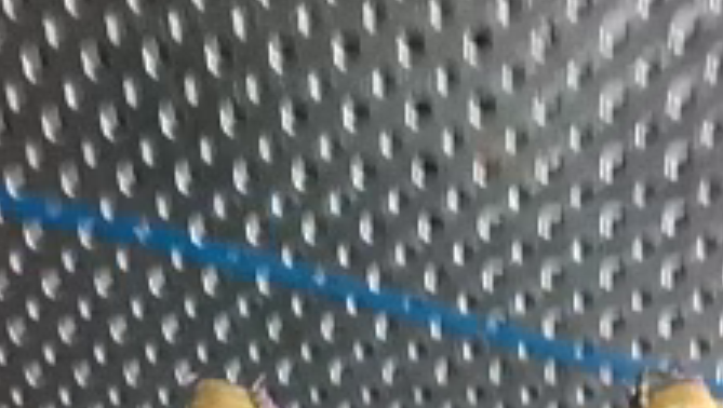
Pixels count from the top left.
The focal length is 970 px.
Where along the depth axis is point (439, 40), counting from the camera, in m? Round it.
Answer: 0.29
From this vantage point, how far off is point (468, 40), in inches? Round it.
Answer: 11
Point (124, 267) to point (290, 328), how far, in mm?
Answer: 62
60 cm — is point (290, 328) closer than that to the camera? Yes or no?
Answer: yes
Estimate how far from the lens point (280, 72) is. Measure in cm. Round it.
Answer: 31
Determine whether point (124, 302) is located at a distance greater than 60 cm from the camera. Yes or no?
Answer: no
